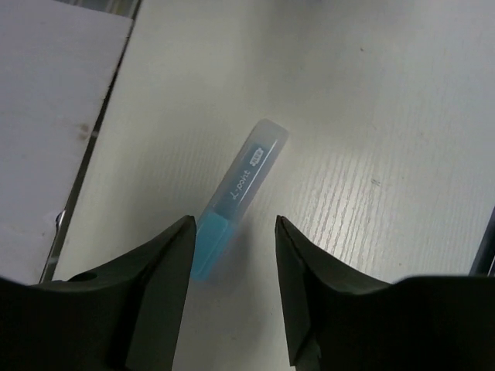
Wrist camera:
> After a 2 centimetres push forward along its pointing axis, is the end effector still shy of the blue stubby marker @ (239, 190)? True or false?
True.
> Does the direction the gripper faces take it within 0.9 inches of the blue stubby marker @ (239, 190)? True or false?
False.
